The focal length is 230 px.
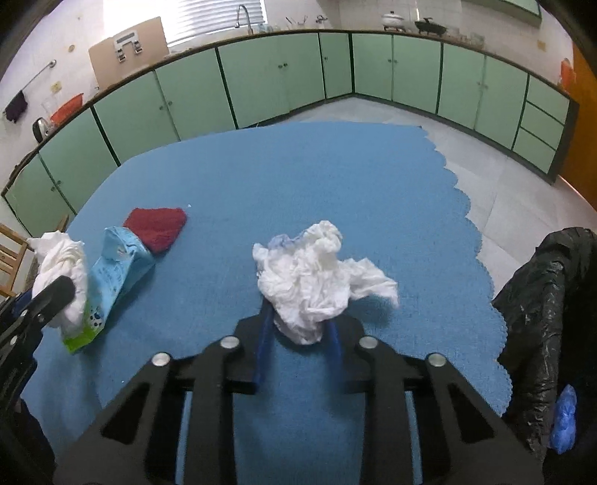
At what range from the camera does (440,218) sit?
0.152m

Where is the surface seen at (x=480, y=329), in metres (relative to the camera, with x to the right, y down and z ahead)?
(0.105, 0.050, 0.096)

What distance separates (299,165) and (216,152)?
13.5 cm

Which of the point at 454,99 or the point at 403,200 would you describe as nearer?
the point at 403,200

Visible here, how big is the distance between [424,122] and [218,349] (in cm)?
196.4

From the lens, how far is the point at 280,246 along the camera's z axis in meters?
0.119

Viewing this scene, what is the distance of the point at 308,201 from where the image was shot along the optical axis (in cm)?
18.5

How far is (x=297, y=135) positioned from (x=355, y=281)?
225mm

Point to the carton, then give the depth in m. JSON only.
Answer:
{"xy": [112, 276], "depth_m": 0.136}

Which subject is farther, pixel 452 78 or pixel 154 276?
pixel 452 78

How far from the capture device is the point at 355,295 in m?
0.112

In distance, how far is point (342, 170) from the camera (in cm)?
20.7

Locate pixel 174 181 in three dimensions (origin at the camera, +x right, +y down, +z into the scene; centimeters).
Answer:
(-15.6, -7.8, 24.6)

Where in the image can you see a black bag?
(541, 299)

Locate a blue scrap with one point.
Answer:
[563,414]

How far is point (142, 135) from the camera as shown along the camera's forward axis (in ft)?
3.435

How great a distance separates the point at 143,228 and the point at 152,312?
3.39 inches

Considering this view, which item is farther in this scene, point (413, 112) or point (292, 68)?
point (413, 112)

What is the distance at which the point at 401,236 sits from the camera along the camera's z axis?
0.486 feet

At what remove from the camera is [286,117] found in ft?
5.494
